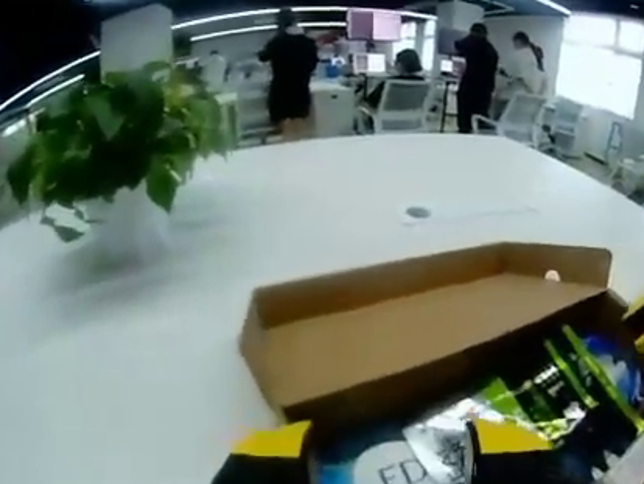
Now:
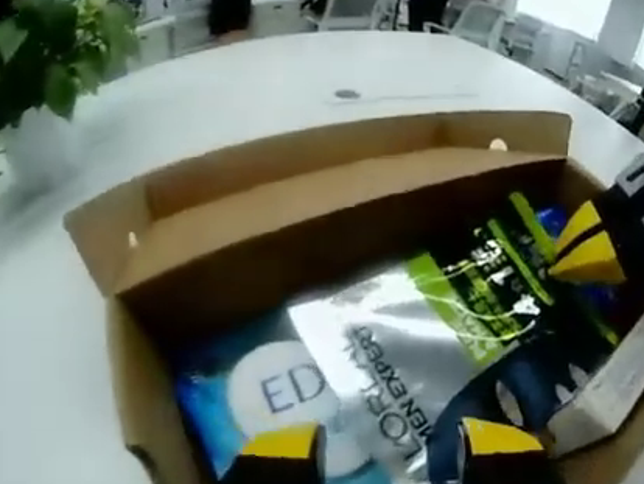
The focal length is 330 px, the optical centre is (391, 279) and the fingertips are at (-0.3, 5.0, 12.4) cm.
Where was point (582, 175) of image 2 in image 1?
[619, 304]
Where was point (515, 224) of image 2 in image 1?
[566, 347]
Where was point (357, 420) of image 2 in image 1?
out of view
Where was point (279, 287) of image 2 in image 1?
[390, 402]
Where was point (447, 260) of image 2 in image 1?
[514, 382]
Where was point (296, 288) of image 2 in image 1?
[404, 405]
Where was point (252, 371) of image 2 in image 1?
[371, 462]
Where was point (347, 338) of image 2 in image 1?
[442, 444]
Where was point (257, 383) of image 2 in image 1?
[376, 470]
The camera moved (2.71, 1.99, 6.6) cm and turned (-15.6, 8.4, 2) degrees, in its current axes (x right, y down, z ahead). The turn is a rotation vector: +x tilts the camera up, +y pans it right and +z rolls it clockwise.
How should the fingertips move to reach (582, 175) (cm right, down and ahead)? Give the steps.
Match in image 1: (619, 304)
Lens distortion: too large to triangulate
Depth by eye ≈ 20.3 cm
Right of the camera ≈ 14.0 cm
Down from the camera ≈ -7.6 cm
From the fingertips = (right, down, depth) - fingertips = (14.0, -7.6, 20.3) - (-0.3, 5.0, 12.4) = (14.3, -12.6, 7.9) cm
Would the fingertips close on that exact spot? no
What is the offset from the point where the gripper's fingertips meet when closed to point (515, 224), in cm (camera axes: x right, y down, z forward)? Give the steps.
Match in image 1: (566, 347)
Lens distortion: too large to triangulate
Depth by eye ≈ 19.3 cm
Right of the camera ≈ 7.7 cm
Down from the camera ≈ -3.4 cm
From the fingertips = (right, down, depth) - fingertips = (7.7, -3.4, 19.3) - (-0.3, 5.0, 12.4) = (8.0, -8.4, 6.9) cm
Would the fingertips close on that exact spot? no
